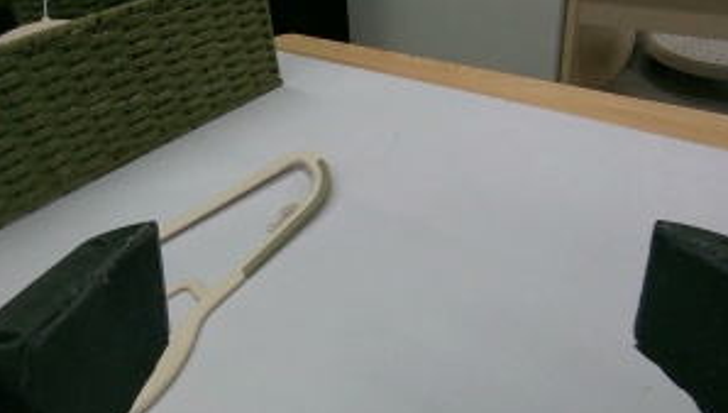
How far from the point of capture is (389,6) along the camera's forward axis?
163.0 cm

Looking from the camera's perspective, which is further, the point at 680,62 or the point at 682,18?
the point at 680,62

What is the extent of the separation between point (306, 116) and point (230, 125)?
7.0 cm

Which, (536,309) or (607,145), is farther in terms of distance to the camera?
(607,145)

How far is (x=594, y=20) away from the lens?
1.398 metres

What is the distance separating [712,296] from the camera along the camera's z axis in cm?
7.6

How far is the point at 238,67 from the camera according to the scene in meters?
0.501

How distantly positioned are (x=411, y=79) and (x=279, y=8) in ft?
2.947

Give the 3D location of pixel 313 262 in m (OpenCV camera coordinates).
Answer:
(-0.030, 0.034, 0.319)

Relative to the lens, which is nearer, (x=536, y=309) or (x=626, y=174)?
(x=536, y=309)

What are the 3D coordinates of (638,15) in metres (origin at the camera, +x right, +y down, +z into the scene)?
(0.682, -0.474, 1.328)

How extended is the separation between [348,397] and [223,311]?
0.305 ft

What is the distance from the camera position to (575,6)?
1.392m

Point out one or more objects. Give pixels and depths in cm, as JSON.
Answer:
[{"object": "basket", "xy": [42, 74], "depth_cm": 37.6}]

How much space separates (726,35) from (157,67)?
4.287 feet

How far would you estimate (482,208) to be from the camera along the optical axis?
0.343 meters

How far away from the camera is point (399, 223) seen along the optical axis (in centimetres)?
34.1

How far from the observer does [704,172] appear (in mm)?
348
